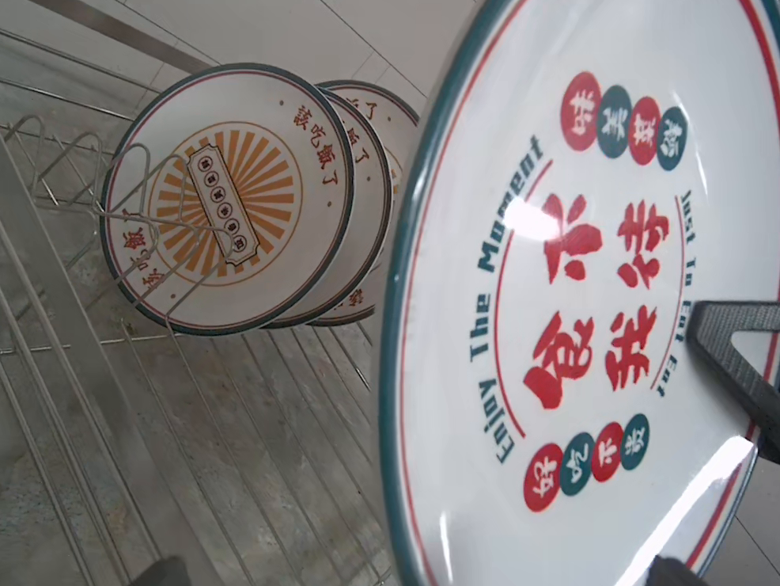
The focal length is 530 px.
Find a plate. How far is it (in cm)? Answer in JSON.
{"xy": [238, 150], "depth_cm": 37.4}
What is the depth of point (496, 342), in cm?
12.0
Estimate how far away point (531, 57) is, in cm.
10.9
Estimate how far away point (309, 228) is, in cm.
35.3
